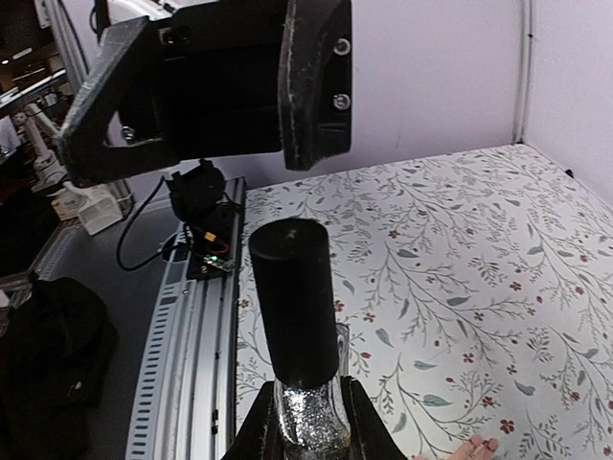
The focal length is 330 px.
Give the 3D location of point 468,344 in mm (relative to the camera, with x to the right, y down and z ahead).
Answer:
(187, 135, 332)

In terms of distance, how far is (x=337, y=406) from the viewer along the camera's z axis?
6.9 cm

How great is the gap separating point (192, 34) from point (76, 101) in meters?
0.061

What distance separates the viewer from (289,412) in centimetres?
6.7

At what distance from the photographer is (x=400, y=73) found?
0.624 m

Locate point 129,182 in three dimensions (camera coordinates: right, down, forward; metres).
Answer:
(-0.430, -0.110, 0.705)

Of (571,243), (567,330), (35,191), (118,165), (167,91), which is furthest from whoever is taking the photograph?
(35,191)

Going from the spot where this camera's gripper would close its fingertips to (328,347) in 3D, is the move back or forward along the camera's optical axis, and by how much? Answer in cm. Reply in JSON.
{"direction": "back", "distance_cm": 3.2}

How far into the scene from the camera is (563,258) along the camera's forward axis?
0.392 meters

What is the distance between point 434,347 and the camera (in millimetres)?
340

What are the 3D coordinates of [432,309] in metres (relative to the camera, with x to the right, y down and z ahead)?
(0.157, 0.102, 0.382)

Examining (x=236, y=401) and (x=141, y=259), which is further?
(x=141, y=259)

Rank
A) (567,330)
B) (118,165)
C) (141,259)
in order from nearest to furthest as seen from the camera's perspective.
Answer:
(118,165) < (567,330) < (141,259)

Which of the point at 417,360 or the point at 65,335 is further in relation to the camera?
the point at 65,335

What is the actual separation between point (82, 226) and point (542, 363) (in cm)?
96.9

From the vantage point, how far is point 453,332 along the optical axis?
13.74 inches

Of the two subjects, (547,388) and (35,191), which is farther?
(35,191)

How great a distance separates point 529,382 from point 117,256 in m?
0.702

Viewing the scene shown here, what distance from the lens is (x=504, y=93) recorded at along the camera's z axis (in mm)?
668

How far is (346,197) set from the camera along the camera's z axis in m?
0.608

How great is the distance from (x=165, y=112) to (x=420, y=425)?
0.335 metres

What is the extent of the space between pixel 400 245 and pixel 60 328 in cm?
57.8

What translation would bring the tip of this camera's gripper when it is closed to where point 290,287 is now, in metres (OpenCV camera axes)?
(-0.004, -0.042, -0.040)

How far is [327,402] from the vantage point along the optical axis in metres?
0.067

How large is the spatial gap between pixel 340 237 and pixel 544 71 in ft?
2.084

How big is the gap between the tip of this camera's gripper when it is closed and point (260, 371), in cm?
29.1

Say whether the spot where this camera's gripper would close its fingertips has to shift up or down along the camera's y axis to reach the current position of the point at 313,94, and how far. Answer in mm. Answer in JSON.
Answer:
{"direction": "up", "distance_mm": 81}
